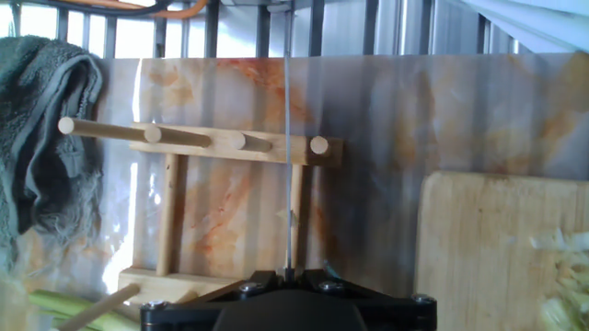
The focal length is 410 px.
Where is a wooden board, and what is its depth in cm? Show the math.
Pixel: (488, 276)
Opposite edges: (418, 250), (555, 257)
Span in pixels = √((555 − 418)² + (257 − 250)²) = 137 px
Real span ≈ 8.8 cm
Depth = focal length × real span ÷ span in pixels = 410 × 8.8 ÷ 137 = 26.3 cm
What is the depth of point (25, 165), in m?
0.292
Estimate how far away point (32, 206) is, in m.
0.302
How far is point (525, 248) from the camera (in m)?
0.275
